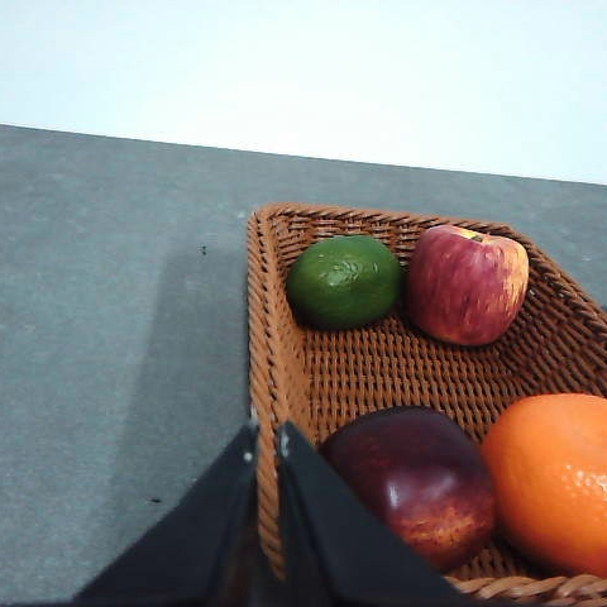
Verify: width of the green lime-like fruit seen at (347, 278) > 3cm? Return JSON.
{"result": true}

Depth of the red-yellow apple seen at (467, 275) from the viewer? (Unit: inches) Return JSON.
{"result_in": 12.9}

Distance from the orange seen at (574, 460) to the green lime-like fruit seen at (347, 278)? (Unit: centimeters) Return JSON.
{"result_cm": 16.0}

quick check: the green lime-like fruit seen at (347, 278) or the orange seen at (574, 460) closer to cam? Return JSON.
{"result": "orange"}

